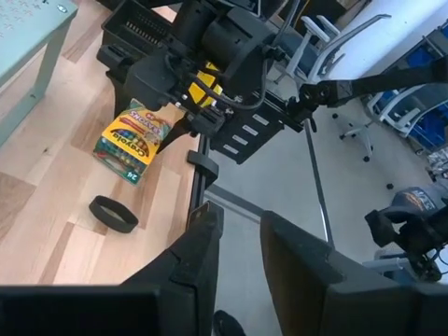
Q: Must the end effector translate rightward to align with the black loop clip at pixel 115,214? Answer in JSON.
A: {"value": false}
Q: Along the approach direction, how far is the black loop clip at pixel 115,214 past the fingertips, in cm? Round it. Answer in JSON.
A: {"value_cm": 22}
